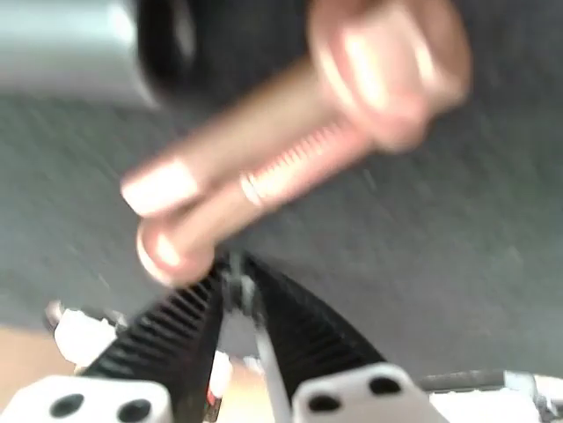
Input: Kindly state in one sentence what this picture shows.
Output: The picture shows a blurred close view of a gripper with black ribbed fingers near a pair of copper-coloured bolts on a dark surface.
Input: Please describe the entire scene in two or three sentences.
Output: Two copper-coloured metal bolts lie side by side, pointing in opposite directions, on a dark grey surface, with a smooth grey cylindrical object at the upper left. A gripper with black ribbed fingers and white mounts reaches in from the bottom edge. The image is blurred, and some indistinct white and dark items appear on a tan area at the lower left.
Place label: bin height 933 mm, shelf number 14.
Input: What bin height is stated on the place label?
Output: 933 mm
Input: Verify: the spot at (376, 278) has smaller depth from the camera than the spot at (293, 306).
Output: No.
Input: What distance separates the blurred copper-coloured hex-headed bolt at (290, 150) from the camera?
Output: 0.077 m.
